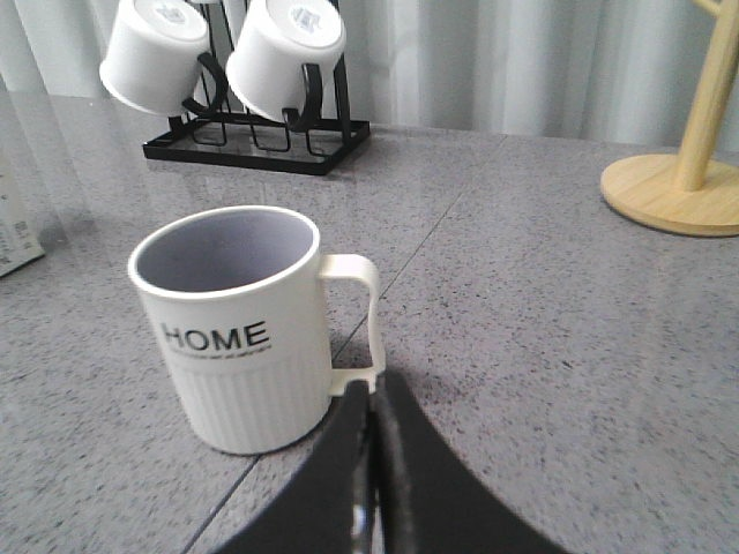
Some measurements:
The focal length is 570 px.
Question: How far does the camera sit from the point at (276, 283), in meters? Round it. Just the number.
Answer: 0.22

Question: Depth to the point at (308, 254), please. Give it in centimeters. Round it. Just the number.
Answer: 24

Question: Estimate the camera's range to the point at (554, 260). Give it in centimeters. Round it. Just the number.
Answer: 41

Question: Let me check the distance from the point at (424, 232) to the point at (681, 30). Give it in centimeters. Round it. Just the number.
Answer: 33

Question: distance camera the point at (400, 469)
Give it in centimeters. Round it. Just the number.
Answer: 8

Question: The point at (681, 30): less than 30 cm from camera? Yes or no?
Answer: no

